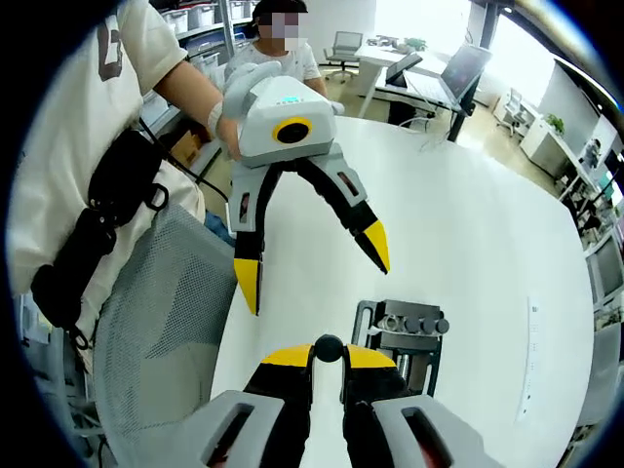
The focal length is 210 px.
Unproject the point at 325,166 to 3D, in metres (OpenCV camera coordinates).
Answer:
(0.003, -0.074, 0.177)

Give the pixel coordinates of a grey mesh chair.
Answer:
(155,322)

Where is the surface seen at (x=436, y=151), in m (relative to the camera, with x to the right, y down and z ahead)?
(0.310, -0.261, 0.457)

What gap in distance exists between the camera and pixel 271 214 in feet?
1.178

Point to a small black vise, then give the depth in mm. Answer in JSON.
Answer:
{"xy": [365, 322], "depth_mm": 272}

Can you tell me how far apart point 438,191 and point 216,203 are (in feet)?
4.498

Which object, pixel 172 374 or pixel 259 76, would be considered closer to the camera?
pixel 259 76

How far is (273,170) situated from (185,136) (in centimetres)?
156.0

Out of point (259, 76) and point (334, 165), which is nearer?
point (259, 76)

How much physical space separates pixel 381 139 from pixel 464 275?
37.9 centimetres

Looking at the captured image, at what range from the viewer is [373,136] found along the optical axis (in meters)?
0.473

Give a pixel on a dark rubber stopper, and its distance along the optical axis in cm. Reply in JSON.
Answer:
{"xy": [330, 345], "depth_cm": 12.0}

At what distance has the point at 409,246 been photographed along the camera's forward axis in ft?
1.073

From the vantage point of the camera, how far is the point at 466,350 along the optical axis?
0.242m

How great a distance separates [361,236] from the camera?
186mm

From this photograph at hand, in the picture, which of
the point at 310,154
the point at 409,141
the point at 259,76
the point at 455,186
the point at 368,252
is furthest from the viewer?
the point at 409,141

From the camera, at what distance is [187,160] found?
4.109 feet

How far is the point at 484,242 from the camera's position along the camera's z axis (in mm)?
330

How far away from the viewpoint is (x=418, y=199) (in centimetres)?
37.4

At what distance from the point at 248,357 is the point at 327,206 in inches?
11.06
